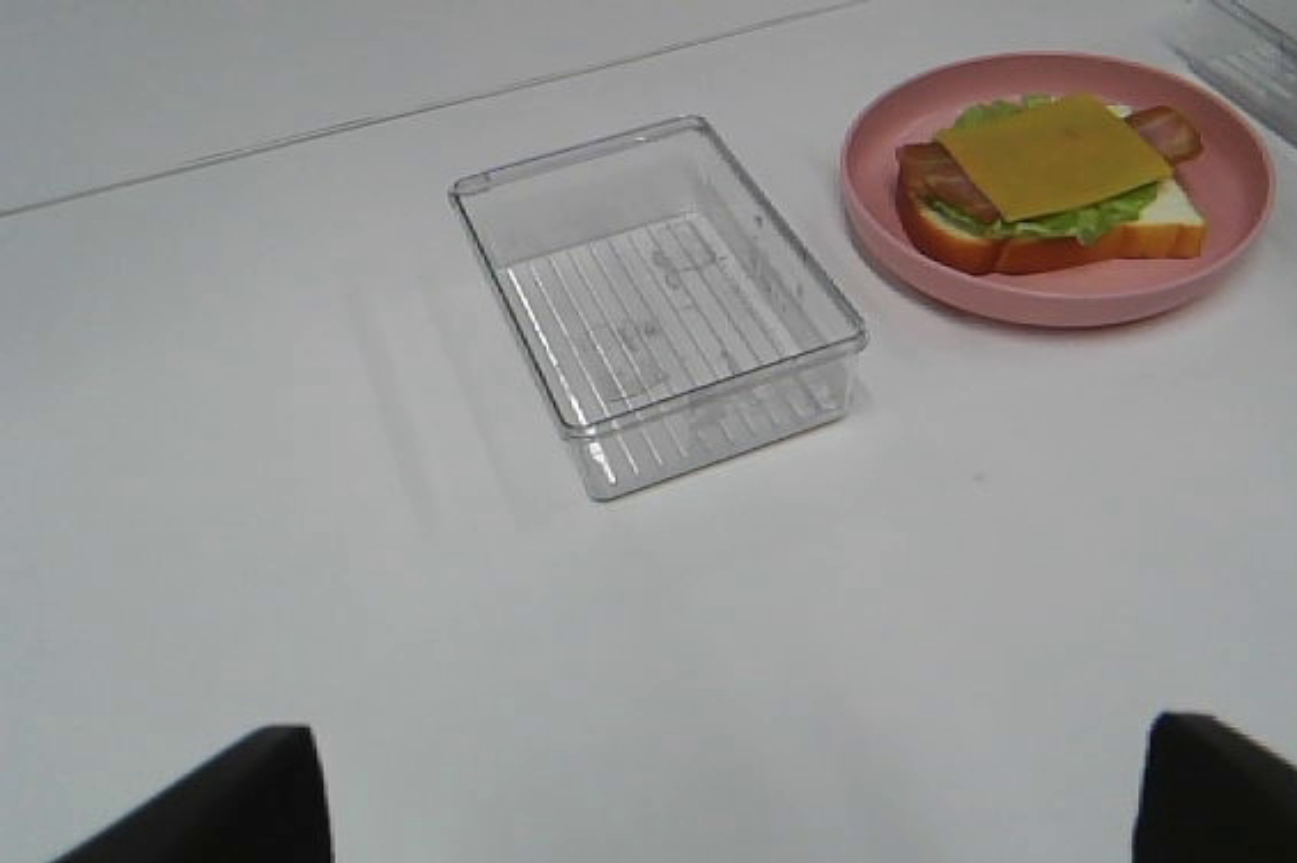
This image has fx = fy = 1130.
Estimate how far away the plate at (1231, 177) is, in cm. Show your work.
Actual span ≈ 20.4 cm
Opposite edges: (843, 190), (1272, 190)
Span in pixels = 1272 − 843 = 429 px
Distance from the camera = focal length × actual span ÷ span in pixels = 1130 × 20.4 ÷ 429 = 53.7 cm
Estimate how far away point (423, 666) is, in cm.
42.5
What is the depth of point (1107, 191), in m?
0.54
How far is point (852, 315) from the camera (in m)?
0.47
